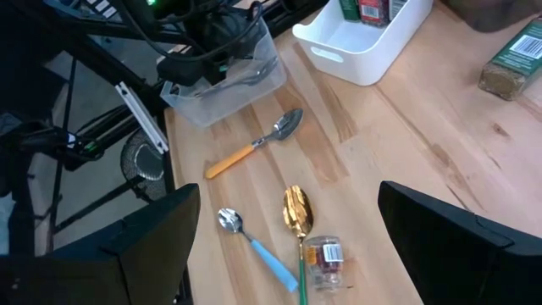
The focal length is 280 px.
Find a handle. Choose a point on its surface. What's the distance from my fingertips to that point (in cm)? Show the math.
Where the fingertips would meet: at (296, 197), depth ≈ 10.9 cm
Handle: at (286, 279), depth ≈ 33.1 cm
Ahead = object depth - fingertip depth = 33.1 - 10.9 = 22.2 cm
Right of the fingertips ≈ 1.0 cm
Down from the fingertips ≈ 13.6 cm
Straight-line distance = sqrt(ahead^2 + right^2 + down^2) = sqrt(22.2^2 + 1.0^2 + 13.6^2) = 26.1 cm
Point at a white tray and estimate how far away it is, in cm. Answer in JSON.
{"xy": [366, 52], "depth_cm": 34.2}
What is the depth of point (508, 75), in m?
0.30
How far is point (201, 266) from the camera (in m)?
0.40
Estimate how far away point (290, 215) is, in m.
0.35
